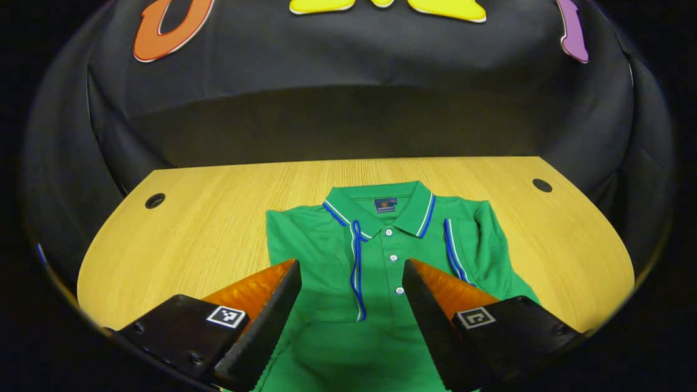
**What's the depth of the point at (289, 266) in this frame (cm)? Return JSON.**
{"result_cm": 12.9}

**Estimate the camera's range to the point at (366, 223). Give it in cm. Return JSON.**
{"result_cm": 26.4}

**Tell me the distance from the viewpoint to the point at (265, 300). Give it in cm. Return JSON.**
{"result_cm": 8.2}

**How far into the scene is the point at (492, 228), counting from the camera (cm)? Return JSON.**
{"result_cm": 24.0}

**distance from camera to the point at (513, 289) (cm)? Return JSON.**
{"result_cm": 15.3}

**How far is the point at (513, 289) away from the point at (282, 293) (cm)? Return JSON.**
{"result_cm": 24.9}

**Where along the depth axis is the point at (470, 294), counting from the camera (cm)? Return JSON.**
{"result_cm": 8.1}

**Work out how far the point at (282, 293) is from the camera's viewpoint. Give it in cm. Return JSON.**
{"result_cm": 9.6}

